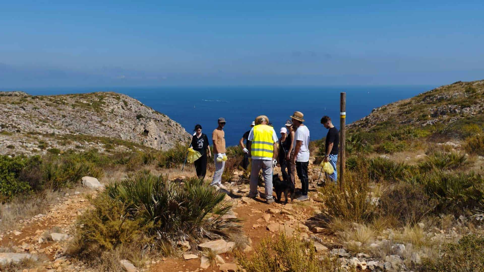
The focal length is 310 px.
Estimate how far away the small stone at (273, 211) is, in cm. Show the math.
Edge pixels: (266, 210), (280, 211)
Physical span ≈ 27.2 cm
Span in the image = √((280 − 266)² + (211 − 210)²) = 14 px
Depth = focal length × physical span ÷ span in the image = 310 × 27.2 ÷ 14 = 602.3 cm
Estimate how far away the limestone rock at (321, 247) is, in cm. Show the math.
Edge pixels: (313, 243), (327, 250)
Physical span ≈ 20.9 cm
Span in the image = √((327 − 313)² + (250 − 243)²) = 16 px
Depth = focal length × physical span ÷ span in the image = 310 × 20.9 ÷ 16 = 404.9 cm
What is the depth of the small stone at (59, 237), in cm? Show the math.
Edge pixels: (50, 235), (68, 237)
Physical span ≈ 27.2 cm
Span in the image = √((68 − 50)² + (237 − 235)²) = 18 px
Depth = focal length × physical span ÷ span in the image = 310 × 27.2 ÷ 18 = 468.4 cm
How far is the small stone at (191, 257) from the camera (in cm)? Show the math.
Edge pixels: (183, 257), (198, 256)
Physical span ≈ 19.8 cm
Span in the image = √((198 − 183)² + (257 − 256)²) = 15 px
Depth = focal length × physical span ÷ span in the image = 310 × 19.8 ÷ 15 = 409.2 cm
